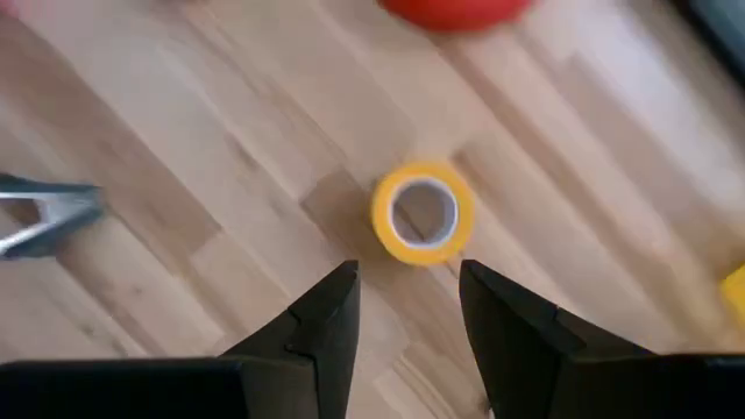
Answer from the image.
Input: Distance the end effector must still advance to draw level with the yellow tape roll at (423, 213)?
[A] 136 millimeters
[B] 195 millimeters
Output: A
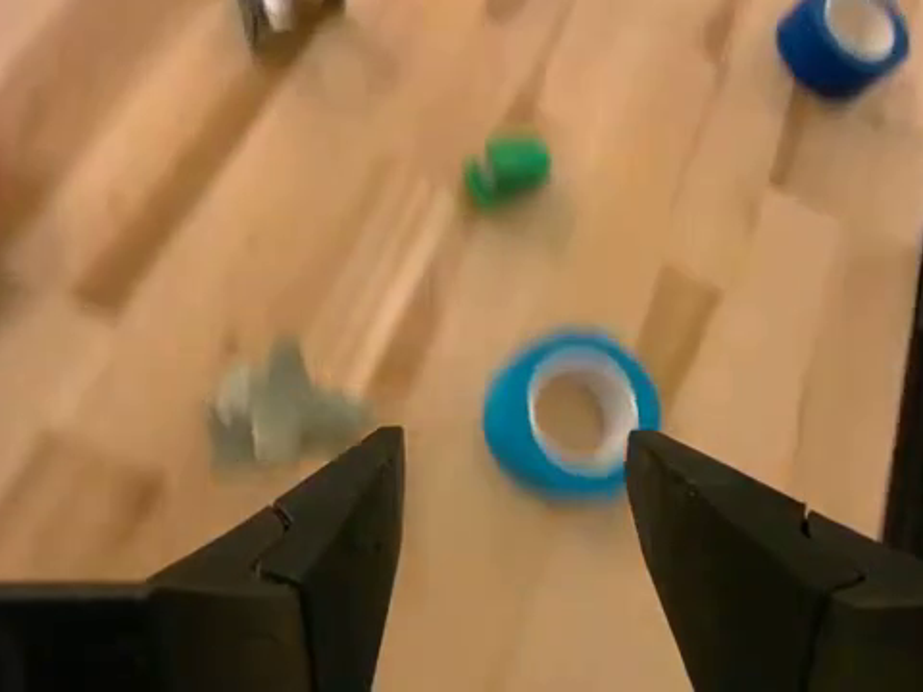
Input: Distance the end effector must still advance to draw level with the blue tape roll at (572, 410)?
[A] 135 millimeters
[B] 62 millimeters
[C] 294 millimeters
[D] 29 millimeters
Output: A
